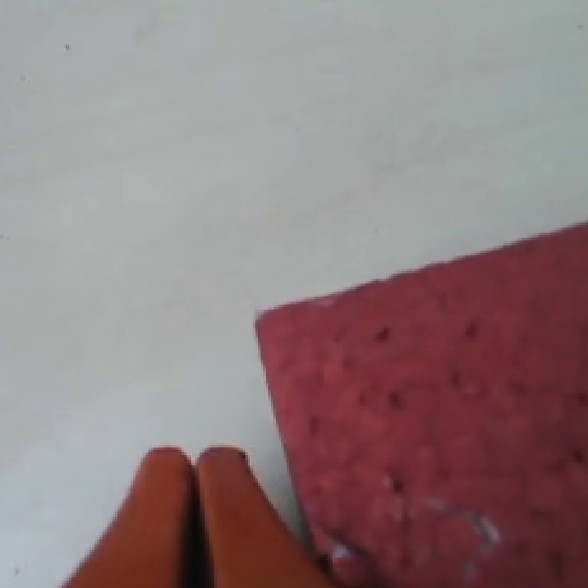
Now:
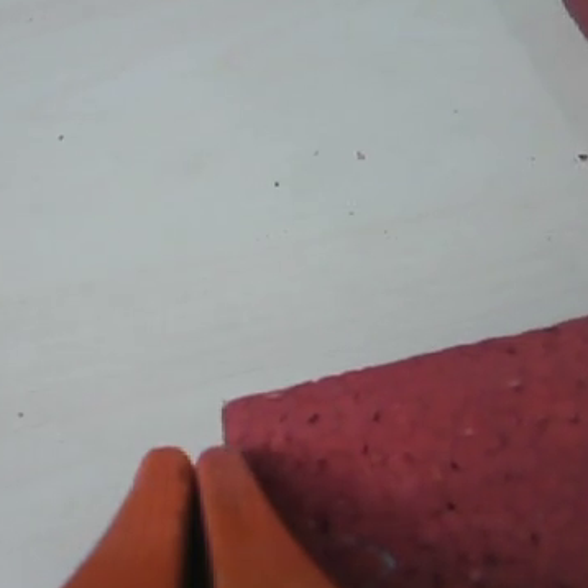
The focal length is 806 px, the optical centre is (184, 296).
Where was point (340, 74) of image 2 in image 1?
out of view
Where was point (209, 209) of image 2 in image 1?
out of view
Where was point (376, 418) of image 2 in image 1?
moved
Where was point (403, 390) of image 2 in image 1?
moved
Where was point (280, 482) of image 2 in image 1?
moved
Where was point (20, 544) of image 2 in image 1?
out of view
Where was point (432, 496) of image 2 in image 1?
moved
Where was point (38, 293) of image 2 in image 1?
out of view
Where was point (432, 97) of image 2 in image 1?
out of view
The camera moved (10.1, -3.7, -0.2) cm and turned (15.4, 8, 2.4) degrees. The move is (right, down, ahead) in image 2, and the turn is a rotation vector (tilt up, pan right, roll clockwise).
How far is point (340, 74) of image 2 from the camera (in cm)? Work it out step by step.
Same point in image 1: out of view, so can't triangulate
Depth ≈ 23.3 cm
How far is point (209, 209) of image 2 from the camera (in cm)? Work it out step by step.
Same point in image 1: out of view, so can't triangulate
Depth ≈ 21.2 cm
